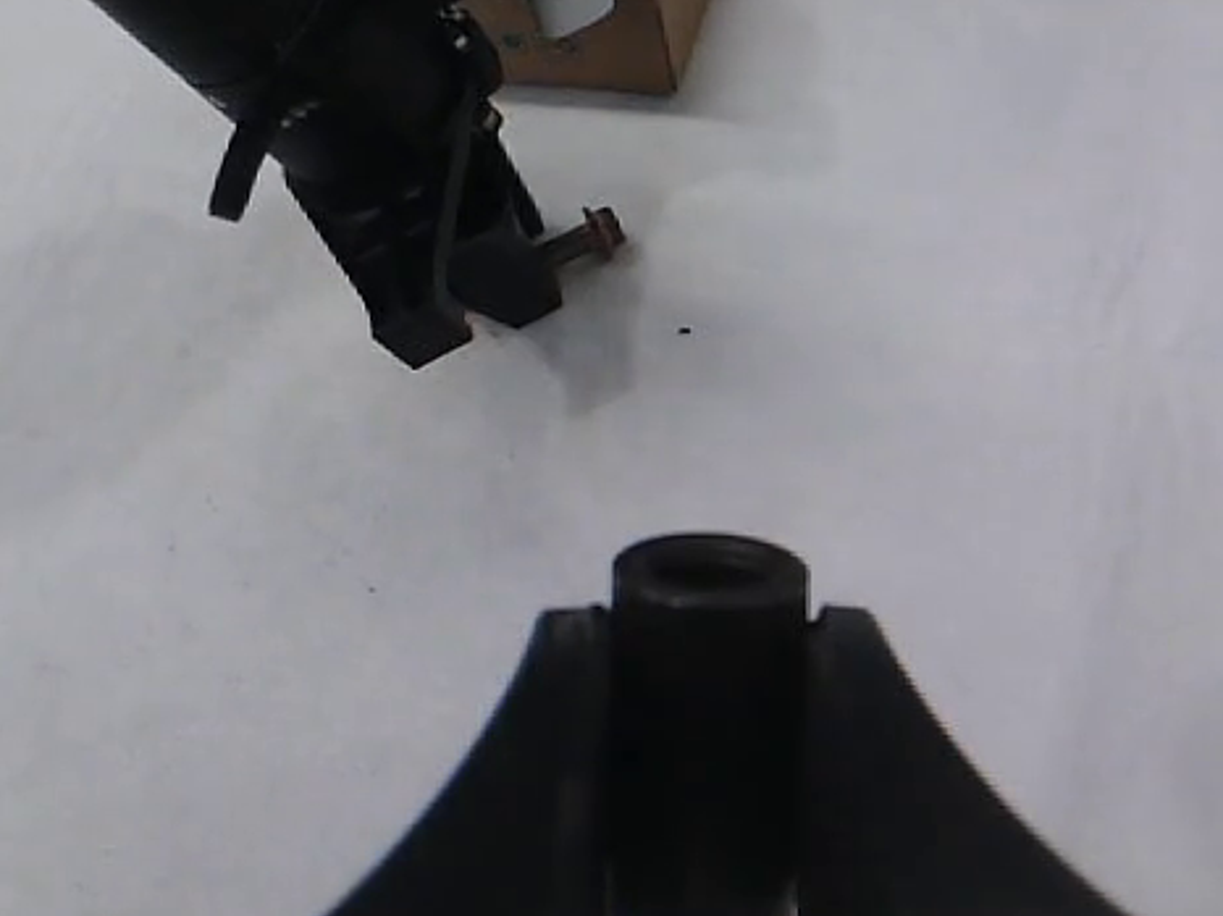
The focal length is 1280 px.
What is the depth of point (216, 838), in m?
0.36
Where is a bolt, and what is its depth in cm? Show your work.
Location: (599, 232)
Edge pixels: (556, 267), (618, 217)
Span in pixels = √((618 − 556)² + (267 − 217)²) = 80 px
True span ≈ 2.8 cm
Depth = focal length × true span ÷ span in pixels = 1280 × 2.8 ÷ 80 = 44.8 cm
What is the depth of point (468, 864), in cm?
7.1
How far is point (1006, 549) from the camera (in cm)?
37.7
